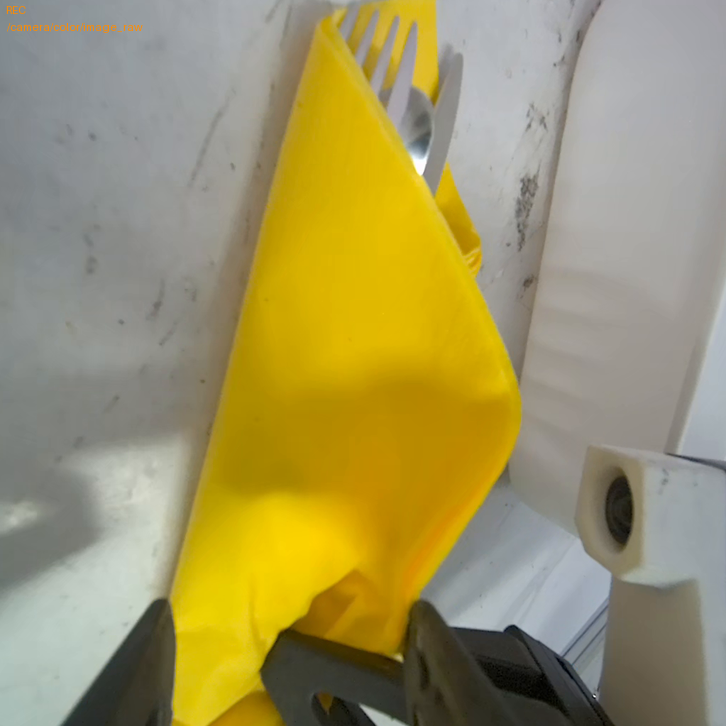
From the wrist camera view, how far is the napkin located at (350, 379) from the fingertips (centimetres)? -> Approximately 5.2 cm
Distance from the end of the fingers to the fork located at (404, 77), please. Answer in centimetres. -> Approximately 11.9 cm
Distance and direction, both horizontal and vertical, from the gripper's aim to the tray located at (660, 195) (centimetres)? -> Right: 12.5 cm, then up: 6.1 cm
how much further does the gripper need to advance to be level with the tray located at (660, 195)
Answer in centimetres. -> Approximately 10.5 cm
